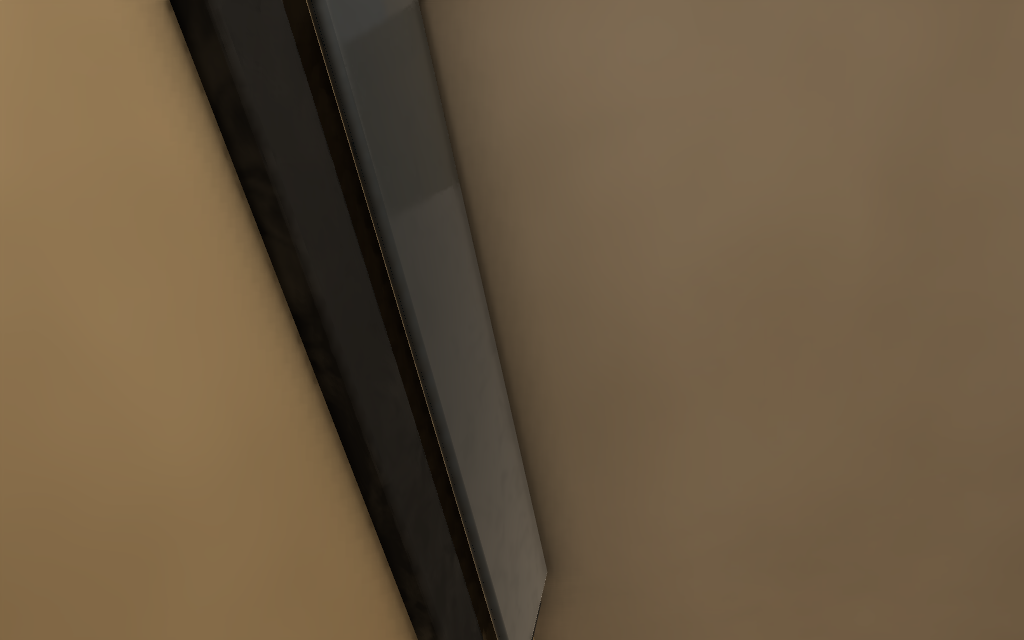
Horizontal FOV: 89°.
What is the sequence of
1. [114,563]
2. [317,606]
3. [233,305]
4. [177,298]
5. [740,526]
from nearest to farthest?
1. [114,563]
2. [177,298]
3. [233,305]
4. [317,606]
5. [740,526]

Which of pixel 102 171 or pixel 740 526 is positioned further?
pixel 740 526

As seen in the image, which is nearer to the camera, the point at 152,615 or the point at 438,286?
the point at 152,615

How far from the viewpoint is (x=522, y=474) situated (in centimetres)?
50.2

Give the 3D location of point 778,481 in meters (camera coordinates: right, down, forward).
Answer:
(0.223, 0.135, 0.441)

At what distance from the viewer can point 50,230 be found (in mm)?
169

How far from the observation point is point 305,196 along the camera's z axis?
0.256 metres

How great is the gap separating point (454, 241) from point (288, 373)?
162 mm

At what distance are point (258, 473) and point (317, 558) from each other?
66mm

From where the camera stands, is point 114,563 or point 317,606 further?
point 317,606

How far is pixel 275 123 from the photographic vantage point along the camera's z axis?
240 millimetres

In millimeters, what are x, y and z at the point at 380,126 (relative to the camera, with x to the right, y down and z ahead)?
(-74, -109, 297)

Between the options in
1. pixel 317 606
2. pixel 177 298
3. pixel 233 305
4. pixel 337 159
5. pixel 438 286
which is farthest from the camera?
pixel 438 286

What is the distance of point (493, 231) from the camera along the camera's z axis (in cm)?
41.0

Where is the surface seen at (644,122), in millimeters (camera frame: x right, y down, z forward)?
(88, -131, 349)

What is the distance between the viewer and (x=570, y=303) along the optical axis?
0.420 m

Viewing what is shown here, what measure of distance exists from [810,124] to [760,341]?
0.153 metres

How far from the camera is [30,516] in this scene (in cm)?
15.9

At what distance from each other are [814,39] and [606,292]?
203mm

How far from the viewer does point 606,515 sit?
19.94 inches

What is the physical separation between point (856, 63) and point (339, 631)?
437mm

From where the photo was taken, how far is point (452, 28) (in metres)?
0.354
